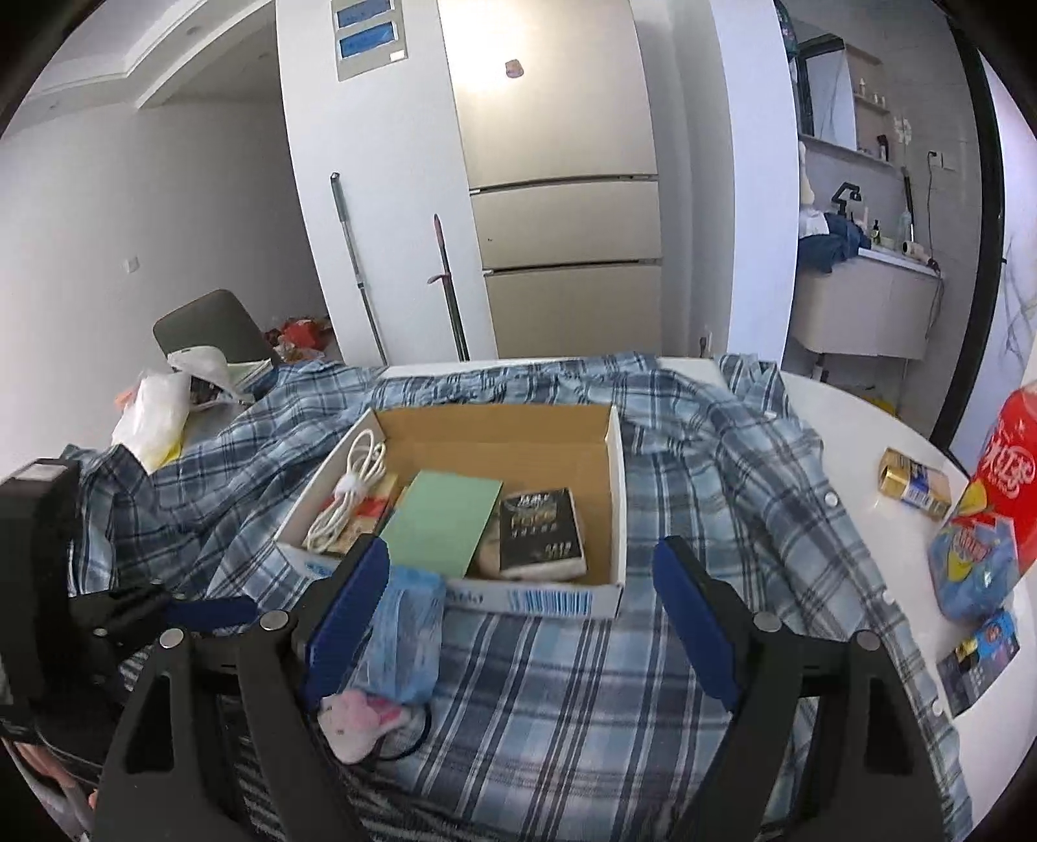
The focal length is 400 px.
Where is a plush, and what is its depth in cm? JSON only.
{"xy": [360, 719], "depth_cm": 15.7}
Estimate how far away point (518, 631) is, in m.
0.221
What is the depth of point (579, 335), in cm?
117.3
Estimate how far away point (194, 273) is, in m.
1.873
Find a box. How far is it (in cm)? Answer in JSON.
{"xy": [616, 492], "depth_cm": 27.3}
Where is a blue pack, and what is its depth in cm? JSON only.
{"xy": [402, 635], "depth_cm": 18.8}
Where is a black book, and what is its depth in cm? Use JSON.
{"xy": [541, 531], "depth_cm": 23.5}
